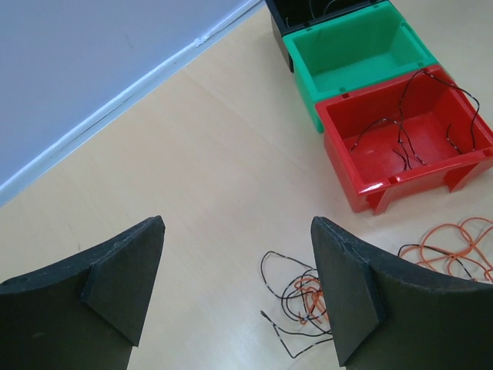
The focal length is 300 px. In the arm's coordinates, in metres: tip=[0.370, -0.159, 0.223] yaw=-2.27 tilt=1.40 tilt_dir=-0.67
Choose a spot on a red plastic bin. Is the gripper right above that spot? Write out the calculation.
Red plastic bin: pixel (382, 169)
Where the gripper would land: (283, 294)
Gap right in the image ≈ 0.130 m
Gap up in the image ≈ 0.139 m
Image right, in the arm's axes = (cos(yaw), sin(yaw)) = (cos(-2.27), sin(-2.27)) = (-0.644, -0.765)
Image up, in the arm's axes = (-sin(yaw), cos(yaw)) = (0.765, -0.644)
Move = gap right × image right + gap up × image up = 0.130 × (-0.644, -0.765) + 0.139 × (0.765, -0.644) = (0.023, -0.189) m
Goal = tip + move = (0.370, -0.159) + (0.023, -0.189) = (0.393, -0.348) m
Length of the move = √(0.023² + (-0.189)²) = 0.190 m
Lined up (within 0.02 m)? 0.190 ≥ 0.02, so no
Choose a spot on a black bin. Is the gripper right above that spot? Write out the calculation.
Black bin: pixel (291, 15)
Where the gripper would land: (283, 294)
Gap right in the image ≈ 0.045 m
Gap up in the image ≈ 0.408 m
Image right, in the arm's axes = (cos(yaw), sin(yaw)) = (cos(-2.27), sin(-2.27)) = (-0.644, -0.765)
Image up, in the arm's axes = (-sin(yaw), cos(yaw)) = (0.765, -0.644)
Move = gap right × image right + gap up × image up = 0.045 × (-0.644, -0.765) + 0.408 × (0.765, -0.644) = (0.283, -0.297) m
Goal = tip + move = (0.370, -0.159) + (0.283, -0.297) = (0.653, -0.456) m
Length of the move = √(0.283² + (-0.297)²) = 0.410 m
Lined up (within 0.02 m)? 0.410 ≥ 0.02, so no
